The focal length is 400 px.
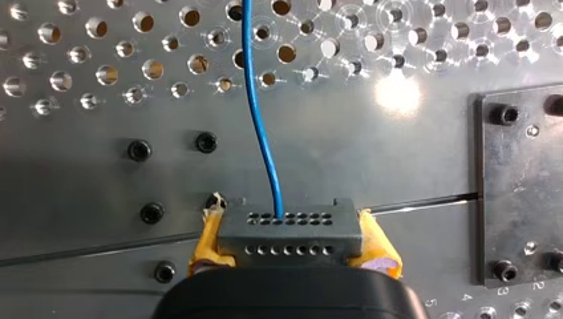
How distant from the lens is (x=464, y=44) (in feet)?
0.608

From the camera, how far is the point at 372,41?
0.182m

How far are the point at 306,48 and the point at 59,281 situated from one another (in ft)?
0.531

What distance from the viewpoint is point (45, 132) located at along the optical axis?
0.180m

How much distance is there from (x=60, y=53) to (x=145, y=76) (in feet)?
0.119

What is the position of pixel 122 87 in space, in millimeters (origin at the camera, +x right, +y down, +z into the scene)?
(-71, -37, 178)

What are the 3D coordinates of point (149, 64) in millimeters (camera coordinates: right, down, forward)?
(-59, -47, 177)

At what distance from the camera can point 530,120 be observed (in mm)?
192

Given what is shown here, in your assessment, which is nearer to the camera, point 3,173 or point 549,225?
point 3,173

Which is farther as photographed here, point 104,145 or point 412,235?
point 412,235

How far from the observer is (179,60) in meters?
0.178

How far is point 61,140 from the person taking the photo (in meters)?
0.181

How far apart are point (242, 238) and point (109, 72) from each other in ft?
0.364

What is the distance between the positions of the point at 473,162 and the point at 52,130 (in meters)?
0.199

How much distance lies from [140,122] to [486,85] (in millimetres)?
163

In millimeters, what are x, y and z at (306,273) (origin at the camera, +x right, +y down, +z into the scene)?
(5, 21, 83)

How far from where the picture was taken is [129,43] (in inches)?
6.88

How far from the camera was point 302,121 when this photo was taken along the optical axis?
0.187 metres

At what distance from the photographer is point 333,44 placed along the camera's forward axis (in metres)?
0.181

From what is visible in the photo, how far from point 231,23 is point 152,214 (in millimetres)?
95

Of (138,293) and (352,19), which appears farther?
(138,293)
